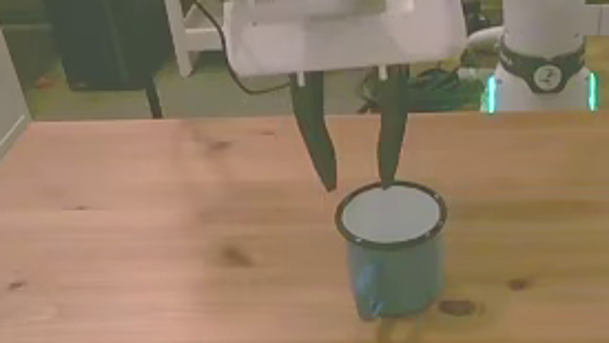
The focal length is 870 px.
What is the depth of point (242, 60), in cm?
71.2
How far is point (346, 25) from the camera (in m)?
0.670
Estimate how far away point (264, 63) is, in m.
0.705
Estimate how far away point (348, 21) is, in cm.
66.9
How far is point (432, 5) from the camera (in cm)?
64.0
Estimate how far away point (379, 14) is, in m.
0.658
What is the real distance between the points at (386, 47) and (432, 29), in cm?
4.0
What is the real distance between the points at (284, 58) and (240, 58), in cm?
4.2
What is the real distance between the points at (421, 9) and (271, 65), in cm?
14.0
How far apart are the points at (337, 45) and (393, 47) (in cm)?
4.7
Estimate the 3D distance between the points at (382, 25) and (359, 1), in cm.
2.7
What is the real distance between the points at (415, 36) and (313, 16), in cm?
8.7
